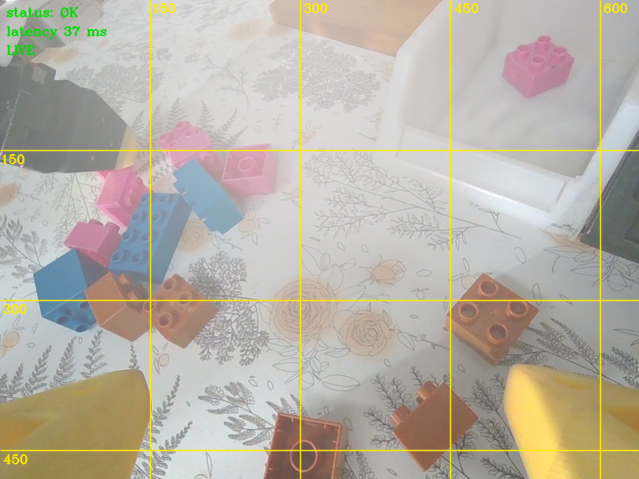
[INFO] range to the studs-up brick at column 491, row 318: 189 mm
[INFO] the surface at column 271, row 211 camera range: 280 mm
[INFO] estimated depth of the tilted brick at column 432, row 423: 162 mm
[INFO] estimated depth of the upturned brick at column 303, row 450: 180 mm
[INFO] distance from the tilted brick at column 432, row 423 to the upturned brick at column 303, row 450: 62 mm
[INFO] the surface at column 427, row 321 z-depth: 215 mm
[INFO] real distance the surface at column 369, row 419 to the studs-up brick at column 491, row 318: 79 mm
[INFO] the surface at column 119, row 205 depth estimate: 277 mm
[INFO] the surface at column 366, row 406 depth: 200 mm
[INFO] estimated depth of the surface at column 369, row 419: 196 mm
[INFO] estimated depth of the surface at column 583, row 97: 269 mm
